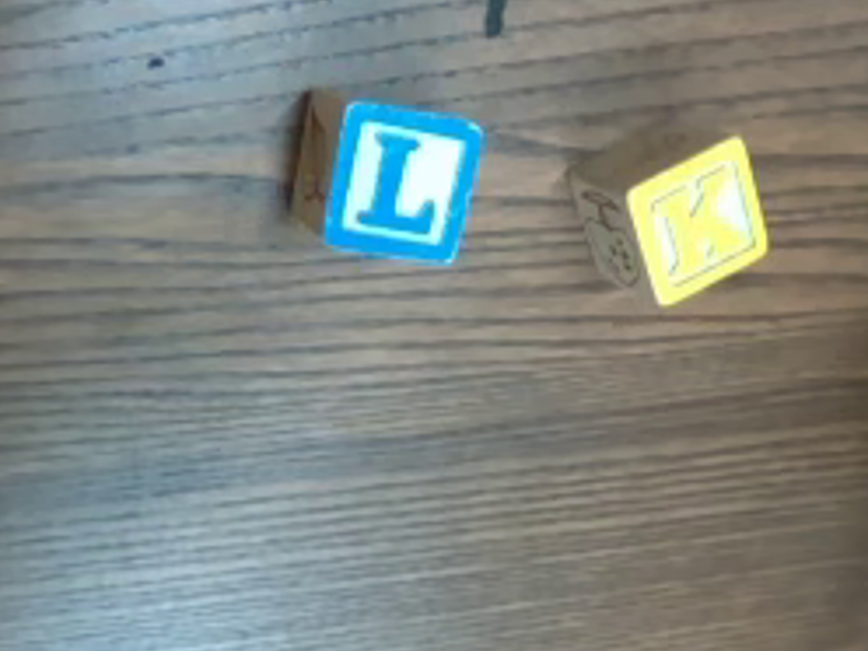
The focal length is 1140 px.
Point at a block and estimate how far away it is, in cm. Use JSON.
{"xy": [390, 159], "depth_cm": 23.2}
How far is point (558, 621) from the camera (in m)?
0.325
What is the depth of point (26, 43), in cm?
23.5
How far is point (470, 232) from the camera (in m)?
0.275
